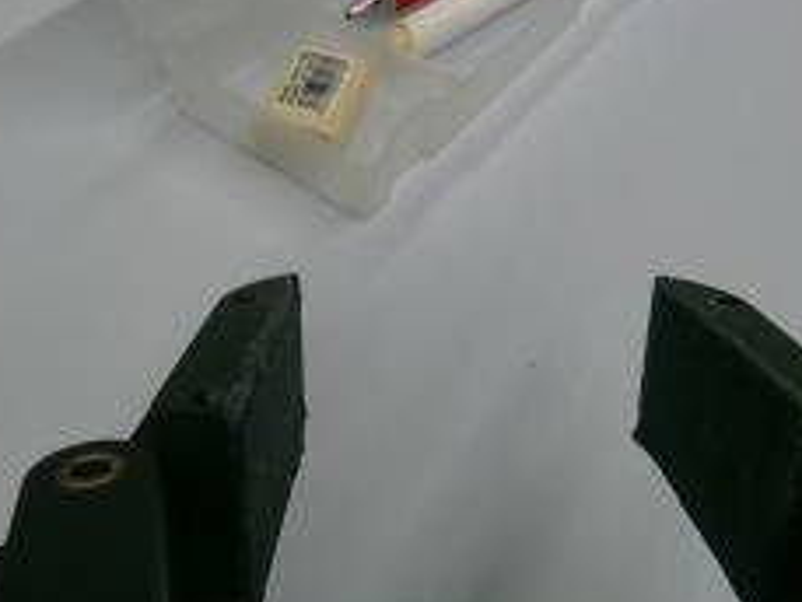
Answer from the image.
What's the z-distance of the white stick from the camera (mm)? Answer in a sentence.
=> The depth is 233 millimeters.
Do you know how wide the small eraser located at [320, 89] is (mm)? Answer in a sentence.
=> I'd put it at 23 millimeters.
